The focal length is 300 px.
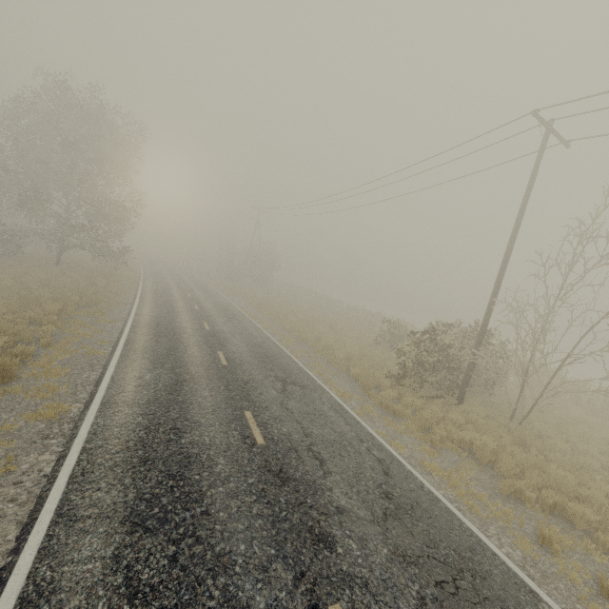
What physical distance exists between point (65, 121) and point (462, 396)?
97.8 feet

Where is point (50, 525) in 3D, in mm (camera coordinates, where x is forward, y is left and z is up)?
(4320, 3598, -3139)

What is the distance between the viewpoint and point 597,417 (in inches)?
588

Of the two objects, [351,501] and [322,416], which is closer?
[351,501]

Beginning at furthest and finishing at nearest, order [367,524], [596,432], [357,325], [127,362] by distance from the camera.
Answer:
[357,325], [596,432], [127,362], [367,524]

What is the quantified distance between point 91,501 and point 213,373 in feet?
18.9

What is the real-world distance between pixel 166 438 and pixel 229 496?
2144 millimetres

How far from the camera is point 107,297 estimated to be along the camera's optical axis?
19.5m

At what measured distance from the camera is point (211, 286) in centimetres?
3494

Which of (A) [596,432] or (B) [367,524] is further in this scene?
(A) [596,432]

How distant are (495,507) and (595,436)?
940cm

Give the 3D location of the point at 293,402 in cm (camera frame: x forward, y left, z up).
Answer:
(970, 35, -311)

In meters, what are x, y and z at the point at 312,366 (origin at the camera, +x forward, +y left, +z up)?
(14.48, -0.38, -2.96)

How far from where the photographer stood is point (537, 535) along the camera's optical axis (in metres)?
6.48

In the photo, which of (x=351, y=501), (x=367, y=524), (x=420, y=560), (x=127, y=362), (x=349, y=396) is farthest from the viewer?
(x=349, y=396)

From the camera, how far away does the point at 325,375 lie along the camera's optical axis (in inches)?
539

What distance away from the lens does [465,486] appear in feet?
24.9

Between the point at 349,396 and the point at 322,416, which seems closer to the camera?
the point at 322,416

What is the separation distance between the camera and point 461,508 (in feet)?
22.1

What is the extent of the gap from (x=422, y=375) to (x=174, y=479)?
10.6m

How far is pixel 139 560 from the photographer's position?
159 inches

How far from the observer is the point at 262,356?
1361 centimetres

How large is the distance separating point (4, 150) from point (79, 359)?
68.8 ft
